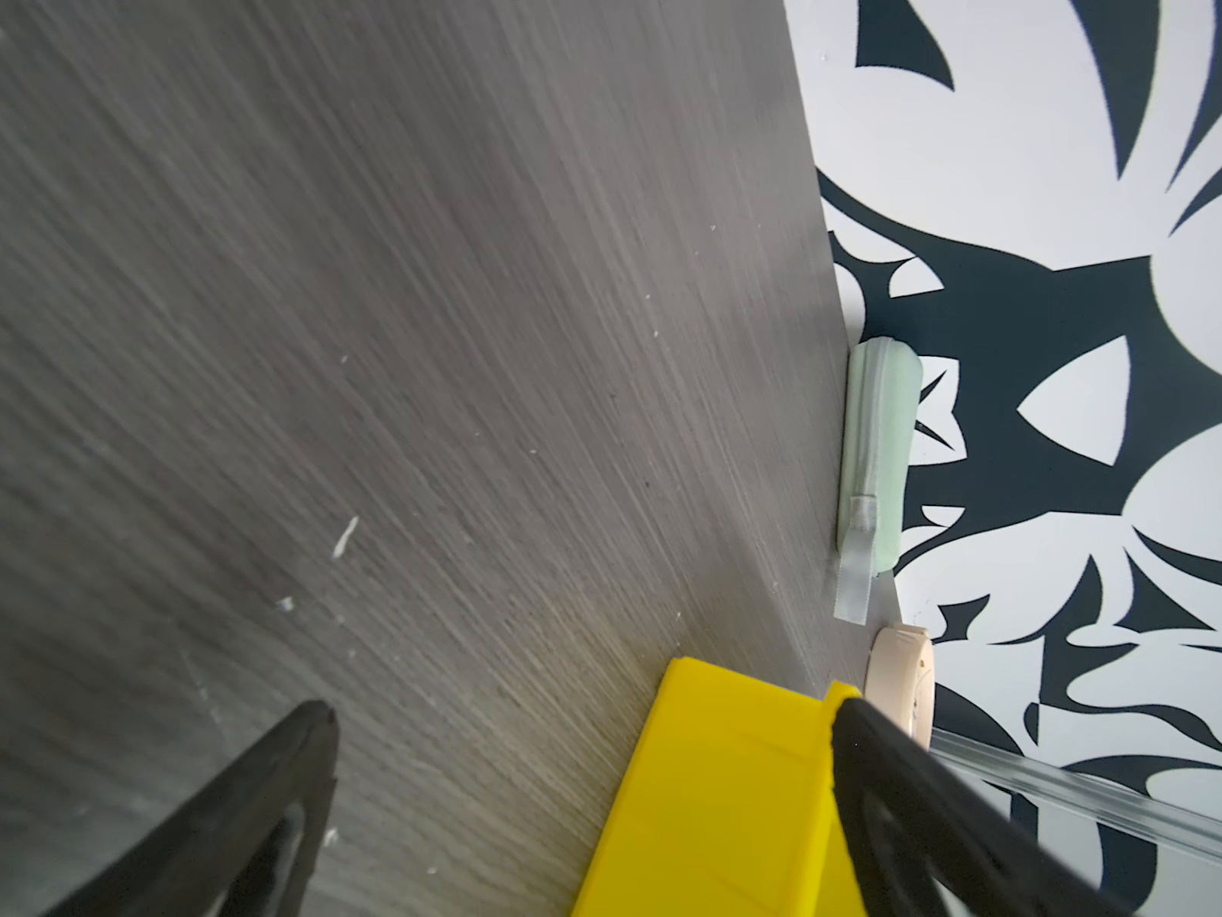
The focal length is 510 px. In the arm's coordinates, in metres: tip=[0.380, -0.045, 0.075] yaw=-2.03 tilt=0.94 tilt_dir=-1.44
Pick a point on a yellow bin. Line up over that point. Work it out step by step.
Yellow bin: pixel (724, 838)
Where the gripper would land: (392, 653)
Offset right in the image ≈ 0.101 m
Offset up in the image ≈ -0.081 m
Image right, in the arm's axes = (cos(yaw), sin(yaw)) = (cos(-2.03), sin(-2.03)) = (-0.443, -0.896)
Image up, in the arm's axes = (-sin(yaw), cos(yaw)) = (0.896, -0.443)
Move = offset right × image right + offset up × image up = 0.101 × (-0.443, -0.896) + (-0.081) × (0.896, -0.443) = (-0.117, -0.055) m
Target = tip + move = (0.380, -0.045) + (-0.117, -0.055) = (0.263, -0.100) m
Distance to move = √((-0.117)² + (-0.055)²) = 0.129 m
Lined up to begin with (within 0.02 m)? 0.129 ≥ 0.02, so no
